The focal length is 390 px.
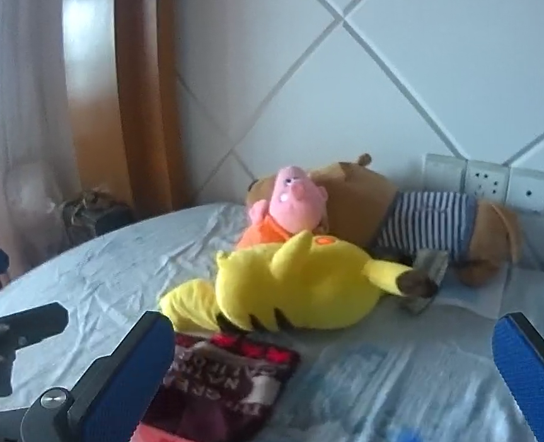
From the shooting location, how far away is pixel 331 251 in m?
0.48

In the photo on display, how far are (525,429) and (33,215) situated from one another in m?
1.57

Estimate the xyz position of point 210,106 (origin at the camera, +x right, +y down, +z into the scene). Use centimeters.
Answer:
(-16.0, -28.2, 93.5)

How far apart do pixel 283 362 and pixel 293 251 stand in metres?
0.14

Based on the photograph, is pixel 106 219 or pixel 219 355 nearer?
pixel 219 355

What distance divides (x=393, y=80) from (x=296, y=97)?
0.709 ft

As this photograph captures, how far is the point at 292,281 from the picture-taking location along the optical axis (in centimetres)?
46.6

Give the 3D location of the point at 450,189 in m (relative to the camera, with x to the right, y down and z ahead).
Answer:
(0.332, -0.058, 0.672)

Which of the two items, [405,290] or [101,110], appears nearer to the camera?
[405,290]

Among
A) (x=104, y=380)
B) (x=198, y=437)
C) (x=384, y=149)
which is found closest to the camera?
(x=104, y=380)

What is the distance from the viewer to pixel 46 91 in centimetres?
140.4

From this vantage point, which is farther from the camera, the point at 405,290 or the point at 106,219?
the point at 106,219

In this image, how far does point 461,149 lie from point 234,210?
0.53 meters

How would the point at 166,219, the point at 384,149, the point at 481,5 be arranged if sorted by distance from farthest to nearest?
the point at 166,219 → the point at 384,149 → the point at 481,5

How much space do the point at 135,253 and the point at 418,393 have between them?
0.59m

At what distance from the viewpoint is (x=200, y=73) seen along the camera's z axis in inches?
35.93

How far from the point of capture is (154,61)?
84.1 centimetres

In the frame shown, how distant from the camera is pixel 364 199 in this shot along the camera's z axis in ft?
2.05

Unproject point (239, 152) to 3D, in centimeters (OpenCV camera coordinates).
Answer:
(-8.0, -16.6, 93.7)

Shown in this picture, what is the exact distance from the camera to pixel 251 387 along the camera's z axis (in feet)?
1.40

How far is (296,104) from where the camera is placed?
2.633 ft

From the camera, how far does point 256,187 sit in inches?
29.47

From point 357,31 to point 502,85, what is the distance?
0.29m
